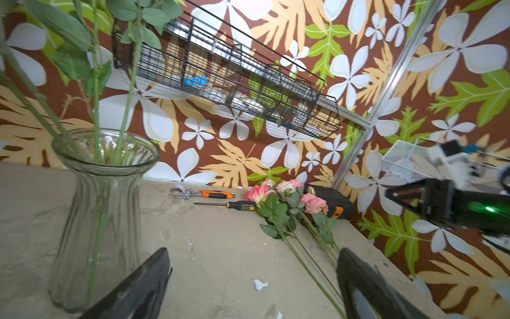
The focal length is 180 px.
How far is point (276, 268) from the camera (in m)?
0.418
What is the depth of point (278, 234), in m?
0.515
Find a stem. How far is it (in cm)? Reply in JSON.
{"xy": [296, 237], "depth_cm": 52.7}
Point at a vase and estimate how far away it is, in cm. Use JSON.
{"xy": [98, 255], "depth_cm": 21.7}
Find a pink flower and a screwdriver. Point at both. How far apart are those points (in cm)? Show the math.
Pink flower: at (316, 205), depth ≈ 59.5 cm
Screwdriver: at (241, 205), depth ≈ 54.7 cm
Gap in the image plane ≈ 24.5 cm
Depth gap = 59.5 - 54.7 = 4.8 cm
Distance = √(gap in the image plane² + depth gap²) = √(24.5² + 4.8²) = 25.0 cm
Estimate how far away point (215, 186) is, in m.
0.666
